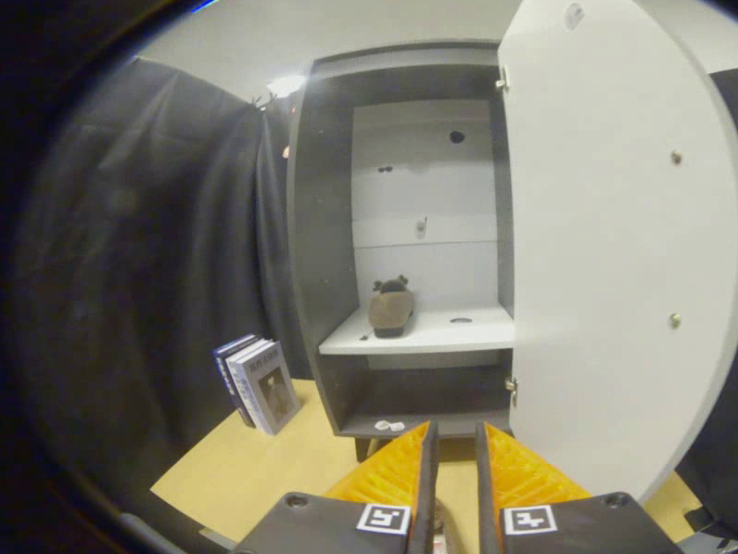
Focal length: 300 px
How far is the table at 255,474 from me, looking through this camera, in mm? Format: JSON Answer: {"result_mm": 511}
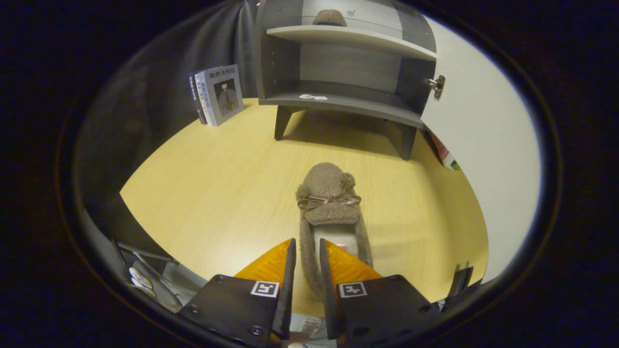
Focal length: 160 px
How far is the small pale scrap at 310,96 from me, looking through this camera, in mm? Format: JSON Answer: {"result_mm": 285}
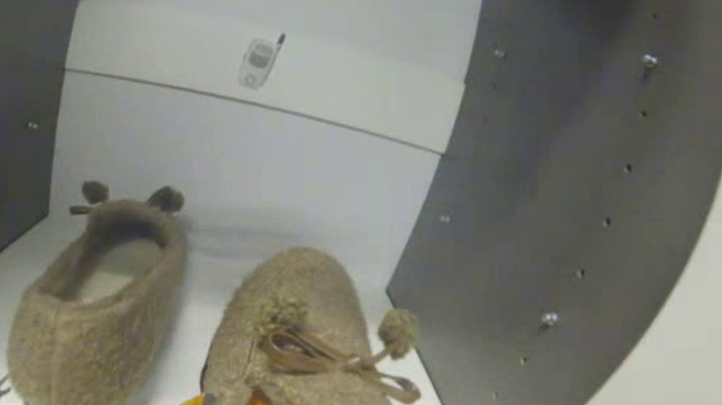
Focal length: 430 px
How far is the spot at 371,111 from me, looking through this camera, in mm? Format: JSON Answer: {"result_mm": 363}
